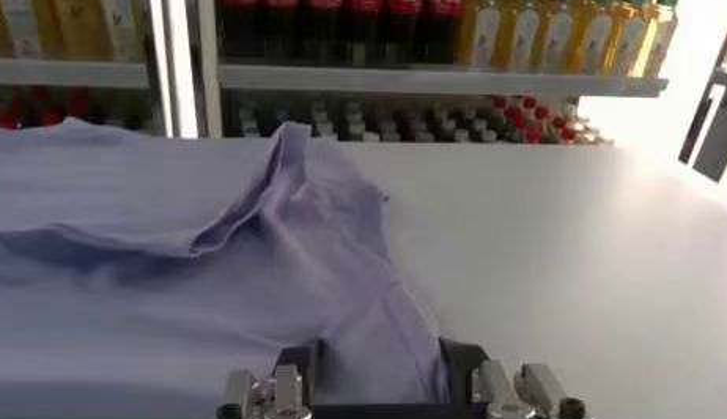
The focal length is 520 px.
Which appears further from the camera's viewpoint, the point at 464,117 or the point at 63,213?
the point at 464,117

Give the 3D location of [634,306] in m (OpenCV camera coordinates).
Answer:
(0.150, 0.053, 0.278)

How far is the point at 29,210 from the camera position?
0.317m

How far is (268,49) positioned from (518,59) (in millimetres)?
468

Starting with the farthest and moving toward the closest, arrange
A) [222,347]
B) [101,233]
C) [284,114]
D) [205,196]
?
[284,114], [205,196], [101,233], [222,347]

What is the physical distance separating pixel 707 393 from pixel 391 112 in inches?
41.87

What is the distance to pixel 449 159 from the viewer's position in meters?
0.423

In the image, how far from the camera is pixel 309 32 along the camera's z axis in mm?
927

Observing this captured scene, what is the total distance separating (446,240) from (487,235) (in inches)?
1.16

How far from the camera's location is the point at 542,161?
43.8 cm

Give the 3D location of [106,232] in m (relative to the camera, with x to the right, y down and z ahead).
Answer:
(-0.147, 0.013, 0.295)

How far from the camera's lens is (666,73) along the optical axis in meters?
1.058

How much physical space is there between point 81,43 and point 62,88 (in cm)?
23.4

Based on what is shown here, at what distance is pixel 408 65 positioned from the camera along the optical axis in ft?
3.189

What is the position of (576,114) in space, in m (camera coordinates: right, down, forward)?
(0.571, -0.254, 1.389)

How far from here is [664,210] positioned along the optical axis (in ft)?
1.256

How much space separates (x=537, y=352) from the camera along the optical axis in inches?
9.53

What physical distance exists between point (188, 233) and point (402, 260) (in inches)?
4.81

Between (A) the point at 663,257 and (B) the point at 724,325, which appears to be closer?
(B) the point at 724,325

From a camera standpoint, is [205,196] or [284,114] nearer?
[205,196]

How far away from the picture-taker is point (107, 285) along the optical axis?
0.254m

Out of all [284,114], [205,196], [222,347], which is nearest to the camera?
[222,347]

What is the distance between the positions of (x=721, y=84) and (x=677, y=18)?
217mm
